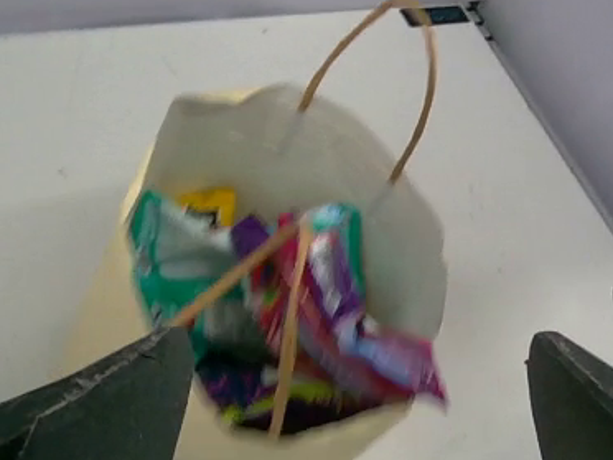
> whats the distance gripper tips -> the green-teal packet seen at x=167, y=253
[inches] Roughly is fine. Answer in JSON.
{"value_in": 13}
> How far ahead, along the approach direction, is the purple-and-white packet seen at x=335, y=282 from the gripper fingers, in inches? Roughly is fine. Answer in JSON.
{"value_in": 5}
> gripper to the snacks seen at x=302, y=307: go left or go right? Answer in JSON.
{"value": "left"}
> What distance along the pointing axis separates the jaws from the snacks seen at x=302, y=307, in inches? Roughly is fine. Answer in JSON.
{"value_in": 5}
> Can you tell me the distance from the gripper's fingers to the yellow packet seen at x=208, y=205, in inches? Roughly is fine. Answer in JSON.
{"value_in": 14}
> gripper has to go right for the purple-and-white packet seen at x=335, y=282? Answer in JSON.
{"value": false}
